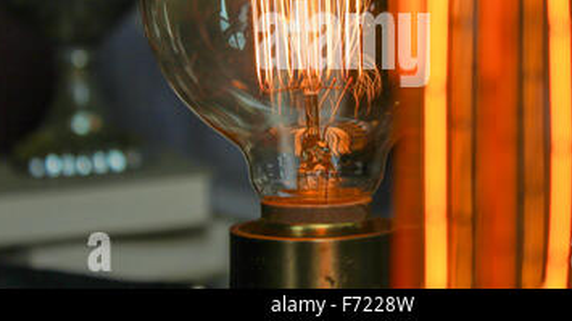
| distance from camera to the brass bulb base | 35.3 cm |
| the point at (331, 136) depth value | 37.8 cm |
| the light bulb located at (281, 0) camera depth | 36.4 cm |
